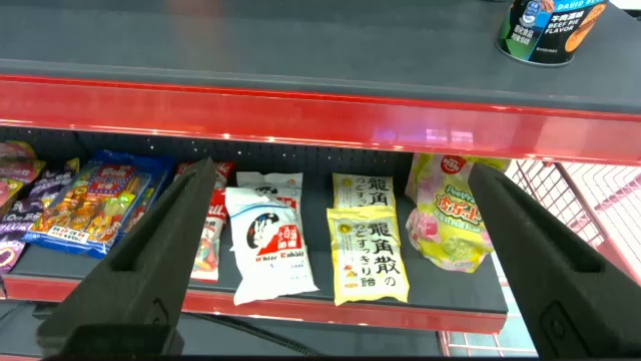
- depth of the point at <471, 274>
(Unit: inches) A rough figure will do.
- 24 in
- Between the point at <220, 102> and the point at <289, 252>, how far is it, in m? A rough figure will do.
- 0.36 m
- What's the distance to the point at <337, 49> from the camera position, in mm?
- 290 mm
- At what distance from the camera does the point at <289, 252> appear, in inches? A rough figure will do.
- 22 in
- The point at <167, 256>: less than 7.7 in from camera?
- Yes
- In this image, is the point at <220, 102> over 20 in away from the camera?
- No
